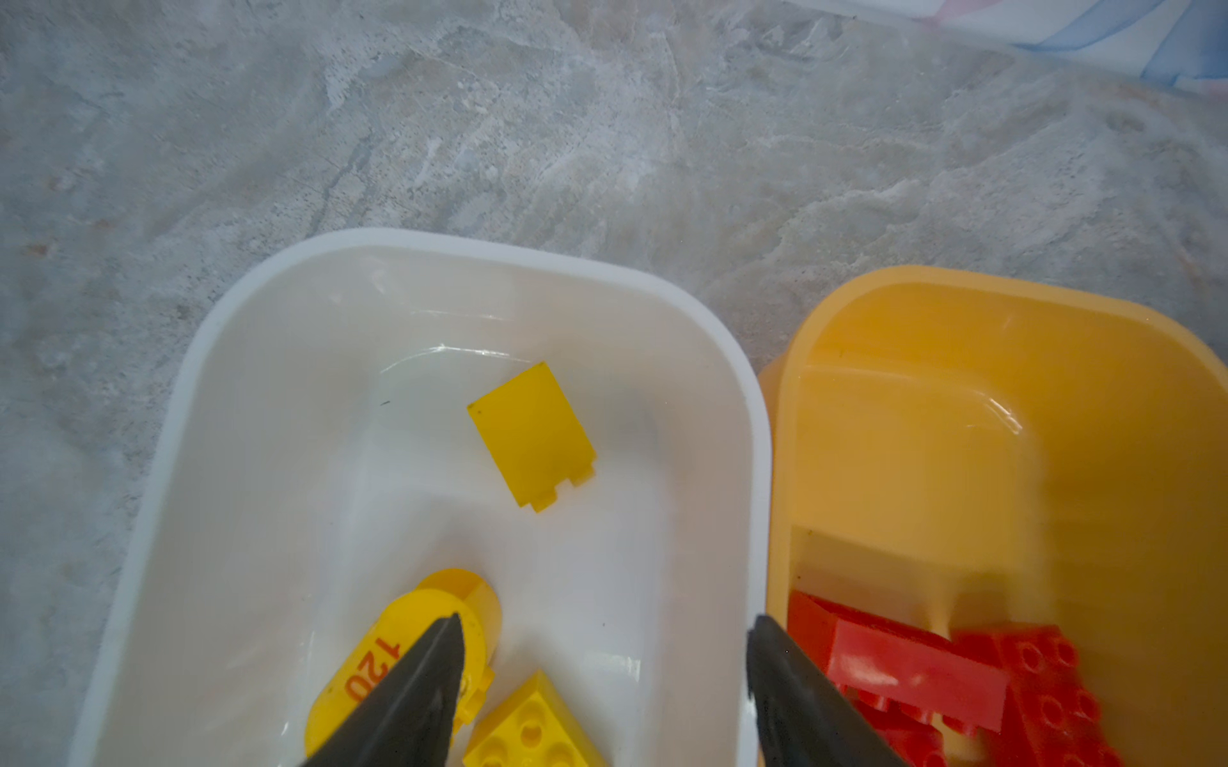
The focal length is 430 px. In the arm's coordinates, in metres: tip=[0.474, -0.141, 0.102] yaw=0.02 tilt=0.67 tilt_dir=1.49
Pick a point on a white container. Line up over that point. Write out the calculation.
White container: at (326, 486)
Spot straight below the gripper: (585, 571)
Offset right in the picture ≈ -0.101 m
Offset up in the picture ≈ 0.033 m
Picture right, in the arm's axes = (cos(yaw), sin(yaw)) = (cos(0.02), sin(0.02)) = (1.000, 0.020)
Picture up, in the arm's axes = (-sin(yaw), cos(yaw)) = (-0.020, 1.000)
Move = offset right · picture right + offset up · picture up = -0.101 · (1.000, 0.020) + 0.033 · (-0.020, 1.000) = (-0.102, 0.031) m
Target = tip + move = (0.474, -0.141) + (-0.102, 0.031) = (0.372, -0.110) m
Length of the move = √((-0.102)² + 0.031²) = 0.107 m
Lined up already (within 0.02 m)? 0.107 ≥ 0.02, so no
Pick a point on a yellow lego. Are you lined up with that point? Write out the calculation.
Yellow lego: at (531, 429)
Spot straight below the gripper: (585, 571)
Offset right in the picture ≈ -0.020 m
Offset up in the picture ≈ 0.050 m
Picture right, in the arm's axes = (cos(yaw), sin(yaw)) = (cos(0.02), sin(0.02)) = (1.000, 0.020)
Picture up, in the arm's axes = (-sin(yaw), cos(yaw)) = (-0.020, 1.000)
Move = offset right · picture right + offset up · picture up = -0.020 · (1.000, 0.020) + 0.050 · (-0.020, 1.000) = (-0.021, 0.050) m
Target = tip + move = (0.474, -0.141) + (-0.021, 0.050) = (0.453, -0.091) m
Length of the move = √((-0.021)² + 0.050²) = 0.054 m
Lined up (within 0.02 m)? 0.054 ≥ 0.02, so no
